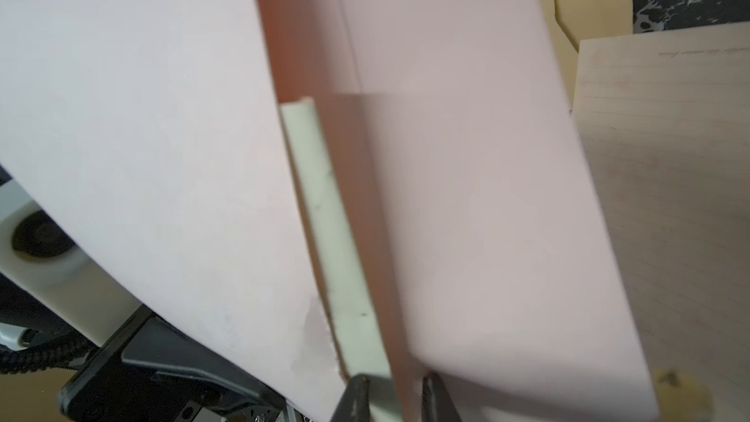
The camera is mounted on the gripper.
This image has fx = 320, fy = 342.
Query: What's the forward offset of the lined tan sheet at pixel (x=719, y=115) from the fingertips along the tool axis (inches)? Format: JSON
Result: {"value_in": 3.5}
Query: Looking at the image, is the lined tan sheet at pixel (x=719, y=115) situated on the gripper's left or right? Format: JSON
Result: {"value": "right"}
